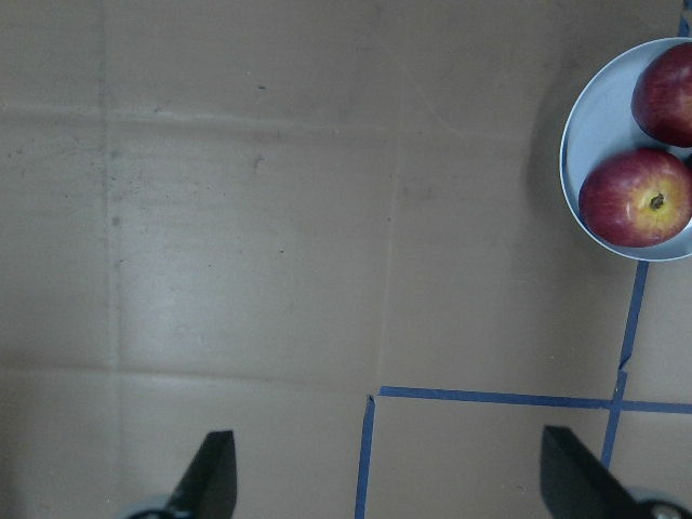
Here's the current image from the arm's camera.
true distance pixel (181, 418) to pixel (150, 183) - 23 centimetres
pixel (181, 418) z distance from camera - 48 centimetres
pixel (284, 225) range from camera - 45 centimetres
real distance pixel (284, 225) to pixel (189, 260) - 9 centimetres
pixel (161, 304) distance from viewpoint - 46 centimetres
